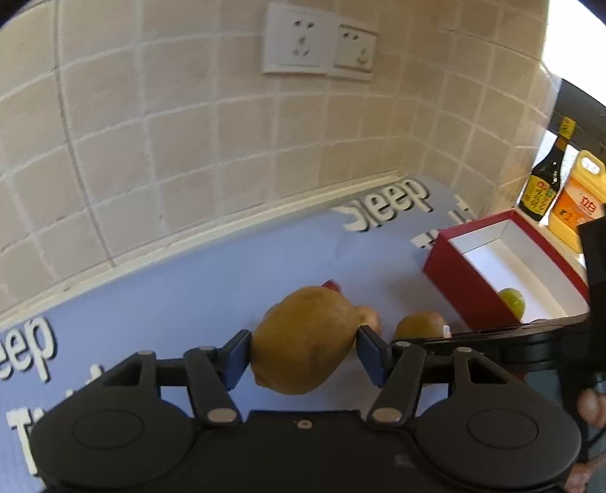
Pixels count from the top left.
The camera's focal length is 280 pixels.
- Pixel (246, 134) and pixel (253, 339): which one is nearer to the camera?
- Pixel (253, 339)
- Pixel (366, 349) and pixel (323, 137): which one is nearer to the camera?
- Pixel (366, 349)
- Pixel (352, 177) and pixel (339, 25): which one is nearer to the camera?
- Pixel (339, 25)
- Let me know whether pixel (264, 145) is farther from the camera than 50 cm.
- Nope
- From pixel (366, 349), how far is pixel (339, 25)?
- Roughly 34.0 cm
